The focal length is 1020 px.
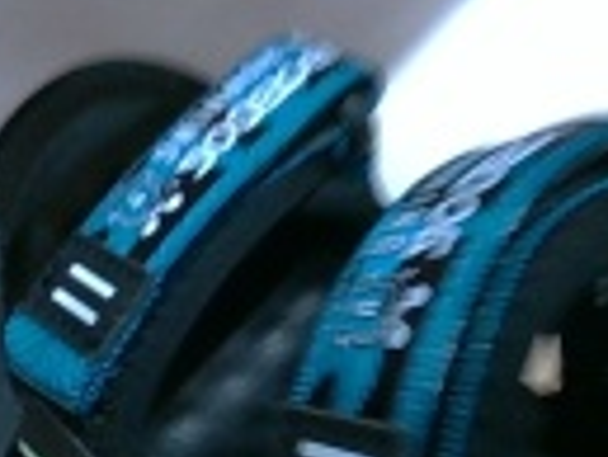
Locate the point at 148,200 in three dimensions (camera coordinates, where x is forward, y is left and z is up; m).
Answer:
(0.127, 0.020, 0.003)

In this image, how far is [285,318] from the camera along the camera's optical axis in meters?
0.136

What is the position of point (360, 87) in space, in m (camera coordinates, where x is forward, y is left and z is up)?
(0.138, -0.007, 0.019)

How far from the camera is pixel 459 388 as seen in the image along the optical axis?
3.79 inches

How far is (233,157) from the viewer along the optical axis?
134 mm

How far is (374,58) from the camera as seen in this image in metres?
0.254

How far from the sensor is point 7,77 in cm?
26.6

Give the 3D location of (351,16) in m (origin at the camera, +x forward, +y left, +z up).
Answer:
(0.266, -0.012, 0.054)

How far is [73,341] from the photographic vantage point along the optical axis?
116 mm

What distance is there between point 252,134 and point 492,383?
0.053 meters

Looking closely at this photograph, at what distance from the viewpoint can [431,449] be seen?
9.8cm

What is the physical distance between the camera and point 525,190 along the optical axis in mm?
104

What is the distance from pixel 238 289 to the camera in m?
0.136

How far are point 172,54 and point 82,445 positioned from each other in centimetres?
16.6
